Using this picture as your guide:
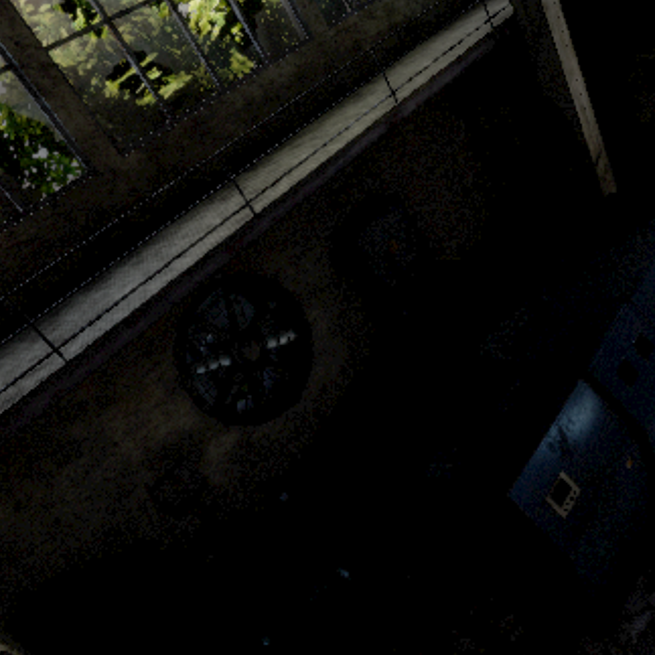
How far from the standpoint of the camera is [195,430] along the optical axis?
9221 mm

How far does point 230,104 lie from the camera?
31.6 feet

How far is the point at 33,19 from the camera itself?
15194 millimetres

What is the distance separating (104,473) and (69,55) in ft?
31.2

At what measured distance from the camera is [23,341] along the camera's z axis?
740 cm

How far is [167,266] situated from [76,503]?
12.0ft

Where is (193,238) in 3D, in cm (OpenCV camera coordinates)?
(-137, -92, 748)

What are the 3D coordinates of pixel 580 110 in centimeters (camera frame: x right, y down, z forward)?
(394, -331, 980)

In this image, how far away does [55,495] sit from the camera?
26.8ft

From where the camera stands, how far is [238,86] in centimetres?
973

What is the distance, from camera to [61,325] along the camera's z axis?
7.12m

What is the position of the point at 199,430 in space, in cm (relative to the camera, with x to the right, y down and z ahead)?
(-168, 147, 926)

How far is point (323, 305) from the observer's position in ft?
34.6

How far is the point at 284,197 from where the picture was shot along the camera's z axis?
281 inches

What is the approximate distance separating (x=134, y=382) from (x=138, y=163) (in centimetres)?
275

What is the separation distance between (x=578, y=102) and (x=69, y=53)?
10105 mm

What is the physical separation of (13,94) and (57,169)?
5.22m
